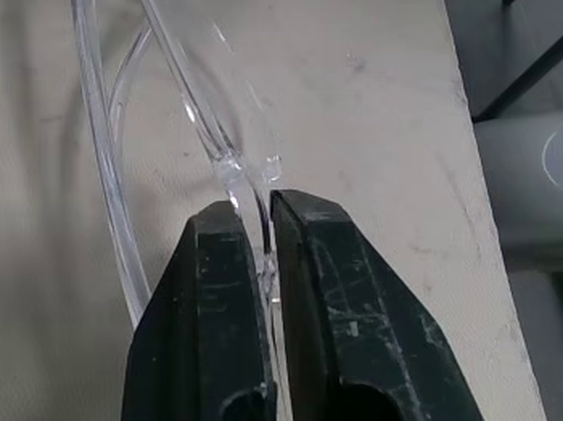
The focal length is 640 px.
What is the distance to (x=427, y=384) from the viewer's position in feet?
0.218

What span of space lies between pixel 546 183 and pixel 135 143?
0.280 metres

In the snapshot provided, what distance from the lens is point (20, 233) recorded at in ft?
0.406

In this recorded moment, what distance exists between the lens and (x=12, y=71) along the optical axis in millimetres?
135

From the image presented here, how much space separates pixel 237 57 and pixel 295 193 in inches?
2.82

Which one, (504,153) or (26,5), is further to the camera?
(504,153)

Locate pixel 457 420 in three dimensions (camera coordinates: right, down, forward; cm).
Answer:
(1.6, 2.0, 6.5)

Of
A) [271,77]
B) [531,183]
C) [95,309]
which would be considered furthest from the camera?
[531,183]

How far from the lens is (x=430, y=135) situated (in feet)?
0.569

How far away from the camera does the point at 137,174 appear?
0.451ft

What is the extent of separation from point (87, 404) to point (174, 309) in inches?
2.26

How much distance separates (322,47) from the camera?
0.171 meters

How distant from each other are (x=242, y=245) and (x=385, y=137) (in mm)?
94

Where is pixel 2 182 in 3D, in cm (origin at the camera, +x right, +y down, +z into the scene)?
(-5.8, -0.6, 12.6)

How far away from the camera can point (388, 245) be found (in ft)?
0.512

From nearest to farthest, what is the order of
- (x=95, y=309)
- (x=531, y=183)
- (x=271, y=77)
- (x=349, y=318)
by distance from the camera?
(x=349, y=318)
(x=95, y=309)
(x=271, y=77)
(x=531, y=183)

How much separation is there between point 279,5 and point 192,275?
11.4 centimetres

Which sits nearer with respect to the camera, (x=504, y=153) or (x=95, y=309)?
(x=95, y=309)

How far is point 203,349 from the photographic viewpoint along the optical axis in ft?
0.219

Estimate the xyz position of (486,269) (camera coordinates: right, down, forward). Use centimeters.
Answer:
(4.9, 1.4, 16.3)

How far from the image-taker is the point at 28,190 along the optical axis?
12.7 centimetres

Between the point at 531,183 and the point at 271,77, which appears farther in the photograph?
the point at 531,183

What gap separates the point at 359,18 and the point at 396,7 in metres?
0.014
